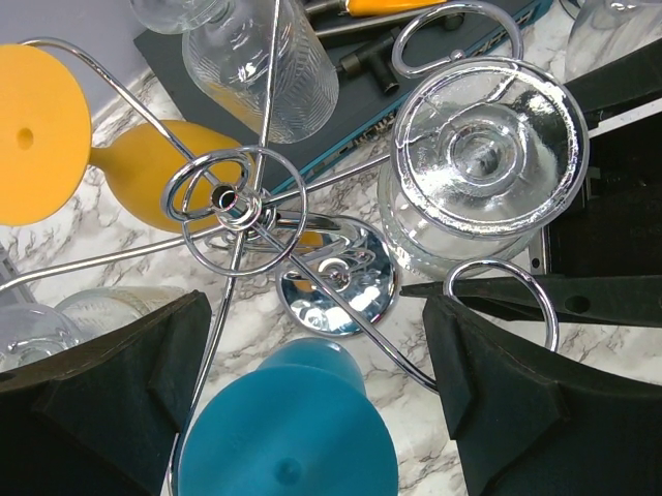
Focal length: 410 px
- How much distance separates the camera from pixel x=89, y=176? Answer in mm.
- It's 555 mm away.
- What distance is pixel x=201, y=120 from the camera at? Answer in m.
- 0.493 m, roughly.
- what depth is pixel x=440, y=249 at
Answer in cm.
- Roughly 16.1 cm.
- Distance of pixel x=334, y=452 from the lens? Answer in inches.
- Maybe 5.5 in.
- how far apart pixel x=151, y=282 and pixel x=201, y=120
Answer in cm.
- About 21.4 cm apart.
